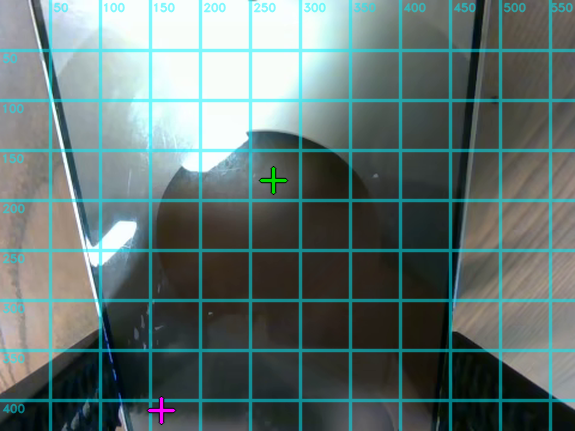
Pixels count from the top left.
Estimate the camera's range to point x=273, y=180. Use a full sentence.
The camera sees point x=273, y=180 at a depth of 7.5 cm.
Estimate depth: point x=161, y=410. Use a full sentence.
Point x=161, y=410 has a depth from the camera of 9.5 cm.
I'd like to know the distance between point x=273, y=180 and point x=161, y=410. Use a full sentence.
A straight line from point x=273, y=180 to point x=161, y=410 would be 6.4 cm long.
